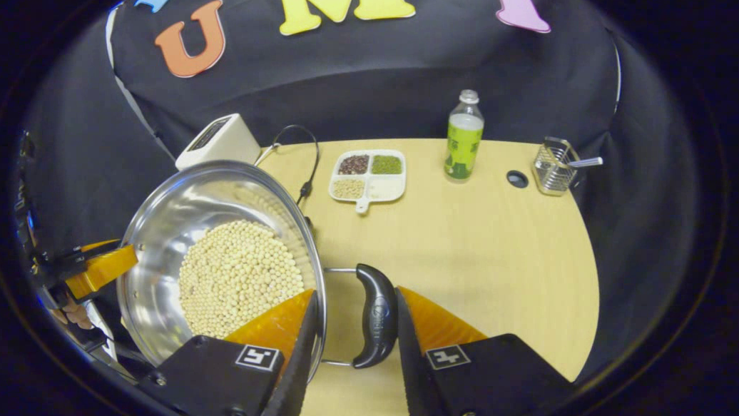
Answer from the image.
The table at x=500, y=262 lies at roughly 34 cm from the camera.
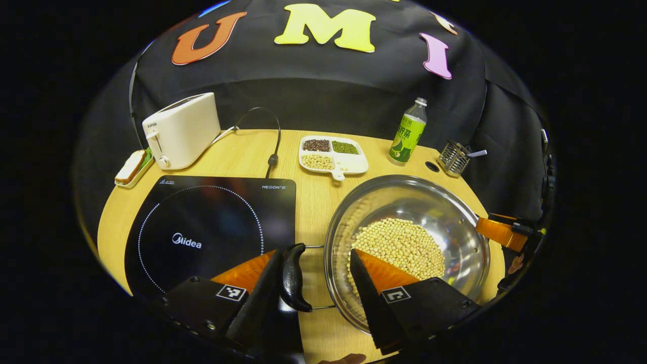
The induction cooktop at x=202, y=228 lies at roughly 15 cm from the camera.
